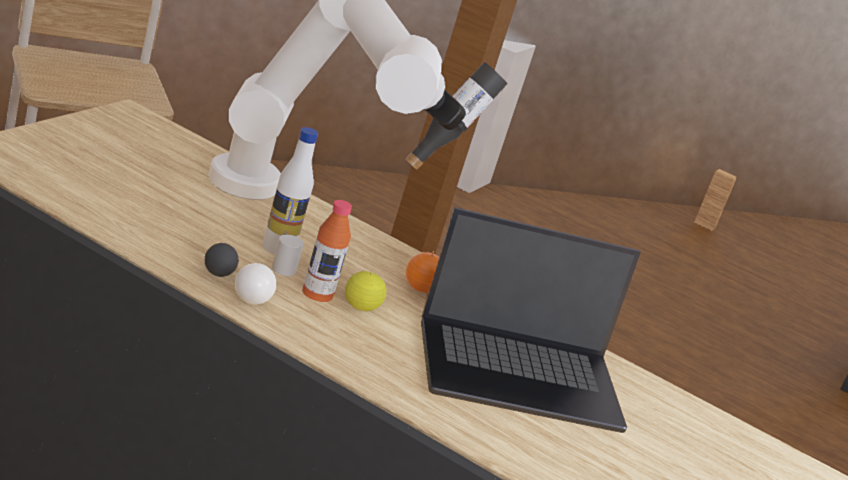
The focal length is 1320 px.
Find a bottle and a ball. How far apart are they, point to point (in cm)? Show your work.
Bottle: at (328, 254), depth ≈ 217.7 cm
Ball: at (221, 259), depth ≈ 216.1 cm
Gap across the image ≈ 17.4 cm
Depth gap = 217.7 - 216.1 = 1.6 cm
Total distance = sqrt(gap across the image^2 + depth gap^2) = sqrt(17.4^2 + 1.6^2) = 17.5 cm
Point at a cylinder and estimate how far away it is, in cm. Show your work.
Pixel: (287, 255)
Opposite edges: (282, 274), (292, 236)
Size in the image = sqrt((292 - 282)^2 + (274 - 236)^2) = 39 px
Physical size ≈ 6.7 cm
Distance from the camera = focal length * physical size / size in the image = 1320 * 6.7 / 39 = 226.8 cm
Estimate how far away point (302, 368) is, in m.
1.72
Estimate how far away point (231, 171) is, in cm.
248.8
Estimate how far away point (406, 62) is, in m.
2.17
